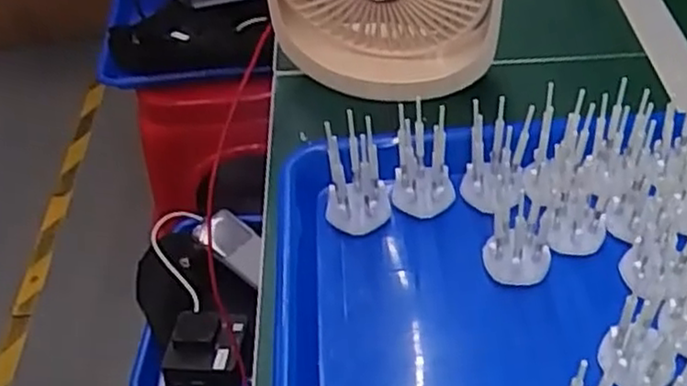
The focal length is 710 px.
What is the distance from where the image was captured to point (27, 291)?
52.86 inches

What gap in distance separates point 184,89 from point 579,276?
26.34 inches

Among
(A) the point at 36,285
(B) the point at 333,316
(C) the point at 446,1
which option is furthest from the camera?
(A) the point at 36,285

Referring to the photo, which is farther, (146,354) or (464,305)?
(146,354)

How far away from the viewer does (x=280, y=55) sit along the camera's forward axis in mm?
532

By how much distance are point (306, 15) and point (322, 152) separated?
0.374ft

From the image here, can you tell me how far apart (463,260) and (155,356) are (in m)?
0.452

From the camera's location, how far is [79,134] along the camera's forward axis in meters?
1.585

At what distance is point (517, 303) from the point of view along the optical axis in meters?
0.398

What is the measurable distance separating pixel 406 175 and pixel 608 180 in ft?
0.414

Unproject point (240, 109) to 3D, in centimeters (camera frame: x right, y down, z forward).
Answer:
(-13.0, -10.9, 95.3)

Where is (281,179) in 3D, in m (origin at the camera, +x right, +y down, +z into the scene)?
(-0.038, -0.009, 0.463)

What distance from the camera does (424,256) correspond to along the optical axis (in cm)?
43.2

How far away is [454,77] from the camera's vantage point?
1.661 ft

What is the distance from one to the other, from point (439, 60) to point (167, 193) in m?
0.638

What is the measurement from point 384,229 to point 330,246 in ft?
0.112

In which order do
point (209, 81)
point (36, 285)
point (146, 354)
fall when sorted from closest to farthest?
point (146, 354) < point (209, 81) < point (36, 285)

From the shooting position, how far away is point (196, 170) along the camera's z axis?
1.038 meters

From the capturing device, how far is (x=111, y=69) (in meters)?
0.954

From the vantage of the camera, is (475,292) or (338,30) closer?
(475,292)

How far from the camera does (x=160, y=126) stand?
3.256 feet

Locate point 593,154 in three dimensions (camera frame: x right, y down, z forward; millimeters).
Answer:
(158, -24, 431)

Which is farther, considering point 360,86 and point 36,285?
point 36,285
